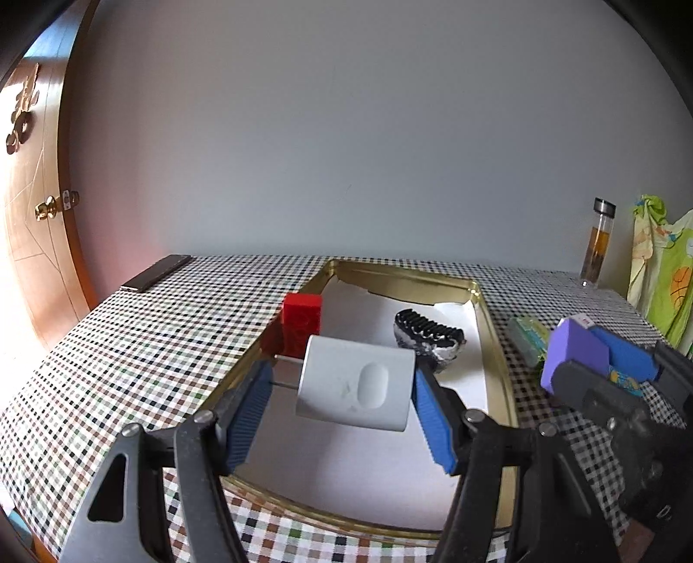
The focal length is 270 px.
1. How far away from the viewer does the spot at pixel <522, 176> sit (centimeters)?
39.9
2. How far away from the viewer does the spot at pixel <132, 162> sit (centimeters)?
43.2
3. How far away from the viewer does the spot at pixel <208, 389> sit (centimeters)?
20.8
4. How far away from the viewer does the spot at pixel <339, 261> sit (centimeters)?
33.5
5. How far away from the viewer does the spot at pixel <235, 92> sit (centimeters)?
36.9
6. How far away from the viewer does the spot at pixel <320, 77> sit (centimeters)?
35.5
